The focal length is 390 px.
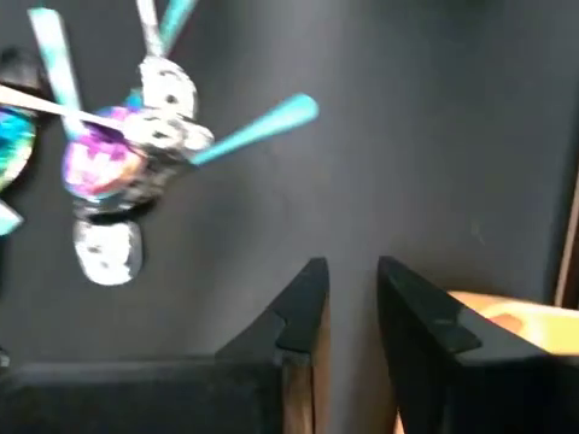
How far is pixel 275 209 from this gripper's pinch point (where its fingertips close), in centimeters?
18.2

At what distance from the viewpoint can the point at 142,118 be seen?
0.257 m

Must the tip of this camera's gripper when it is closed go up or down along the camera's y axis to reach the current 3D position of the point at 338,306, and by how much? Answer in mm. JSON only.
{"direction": "down", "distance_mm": 50}

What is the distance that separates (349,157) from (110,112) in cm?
16.6

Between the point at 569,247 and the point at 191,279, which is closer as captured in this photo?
the point at 191,279

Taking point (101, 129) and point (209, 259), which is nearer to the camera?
point (101, 129)

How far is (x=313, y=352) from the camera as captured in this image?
0.063 metres

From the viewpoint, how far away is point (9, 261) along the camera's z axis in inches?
10.37

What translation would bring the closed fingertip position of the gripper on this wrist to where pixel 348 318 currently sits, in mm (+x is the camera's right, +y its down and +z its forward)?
(29, 60, 191)

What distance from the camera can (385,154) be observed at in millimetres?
297

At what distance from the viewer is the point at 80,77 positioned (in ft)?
0.863

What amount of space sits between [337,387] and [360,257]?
0.337ft

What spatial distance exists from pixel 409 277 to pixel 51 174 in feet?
0.845

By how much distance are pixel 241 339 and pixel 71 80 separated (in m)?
0.260

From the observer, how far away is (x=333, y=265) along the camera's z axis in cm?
29.6

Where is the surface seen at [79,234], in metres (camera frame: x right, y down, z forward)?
(-0.134, 0.011, 0.257)

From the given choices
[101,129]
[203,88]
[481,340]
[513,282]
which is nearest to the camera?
[481,340]

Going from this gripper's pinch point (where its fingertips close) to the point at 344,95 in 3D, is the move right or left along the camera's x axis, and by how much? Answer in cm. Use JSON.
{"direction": "right", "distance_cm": 2.5}

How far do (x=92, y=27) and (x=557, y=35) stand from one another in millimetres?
361

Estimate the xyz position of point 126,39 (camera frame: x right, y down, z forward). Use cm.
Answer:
(-10.9, -11.9, 26.6)

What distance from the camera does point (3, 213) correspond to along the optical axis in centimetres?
25.5

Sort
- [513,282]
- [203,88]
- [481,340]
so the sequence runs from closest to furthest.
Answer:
[481,340], [203,88], [513,282]

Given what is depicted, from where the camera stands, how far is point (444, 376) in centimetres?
6.2

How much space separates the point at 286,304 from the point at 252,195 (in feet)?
0.696

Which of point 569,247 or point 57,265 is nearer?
point 57,265

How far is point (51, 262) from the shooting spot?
26.7cm

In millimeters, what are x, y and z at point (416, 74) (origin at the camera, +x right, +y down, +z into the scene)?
(99, -111, 297)
